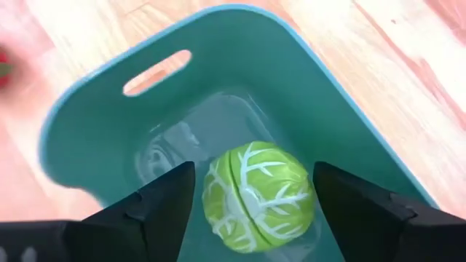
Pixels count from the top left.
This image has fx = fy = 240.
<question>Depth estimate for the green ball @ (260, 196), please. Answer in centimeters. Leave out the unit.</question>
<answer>10</answer>
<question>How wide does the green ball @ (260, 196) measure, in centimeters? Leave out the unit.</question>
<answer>5</answer>
